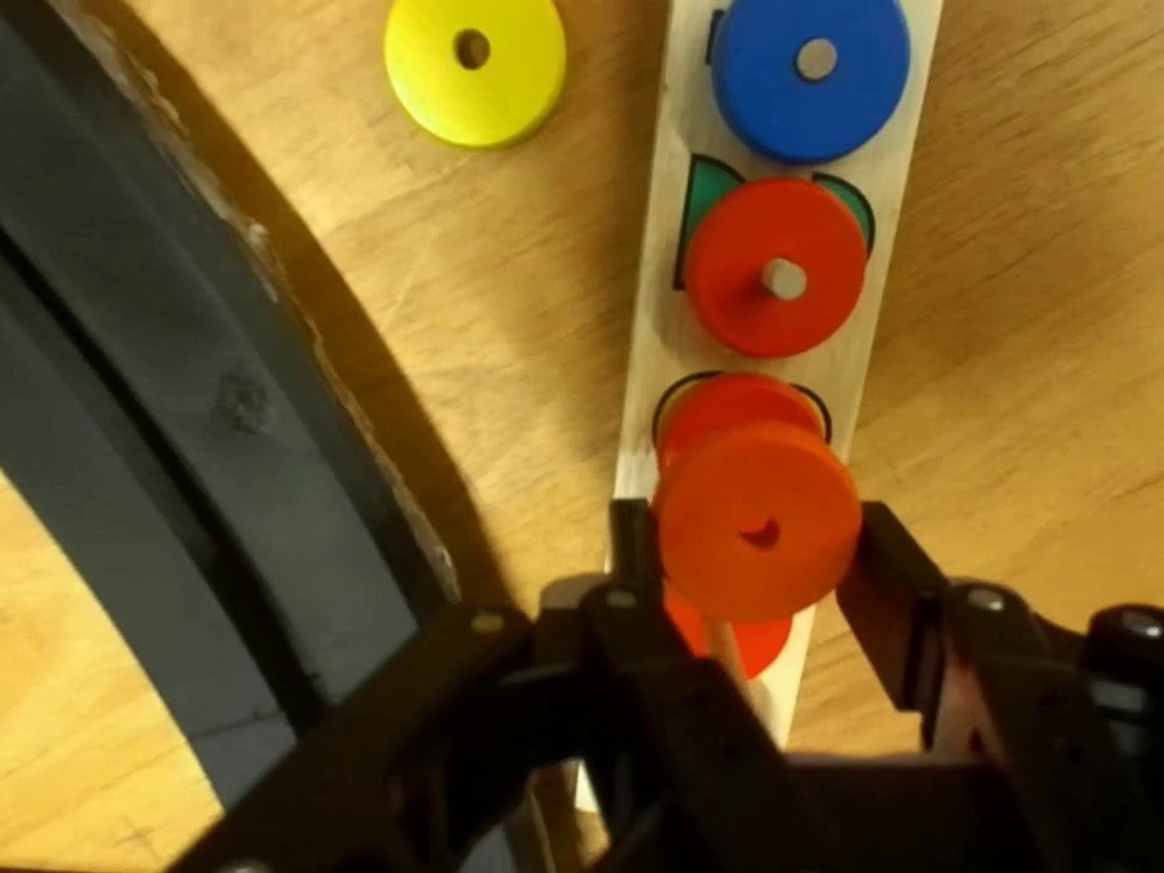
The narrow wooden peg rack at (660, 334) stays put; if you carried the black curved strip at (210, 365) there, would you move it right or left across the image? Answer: Right
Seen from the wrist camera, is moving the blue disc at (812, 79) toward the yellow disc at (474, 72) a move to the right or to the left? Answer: Left
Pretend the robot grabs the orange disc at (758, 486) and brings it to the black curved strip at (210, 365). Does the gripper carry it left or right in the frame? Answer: Left
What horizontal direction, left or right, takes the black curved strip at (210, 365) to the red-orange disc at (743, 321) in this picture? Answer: Right
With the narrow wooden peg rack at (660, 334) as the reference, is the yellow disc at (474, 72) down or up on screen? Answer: Up
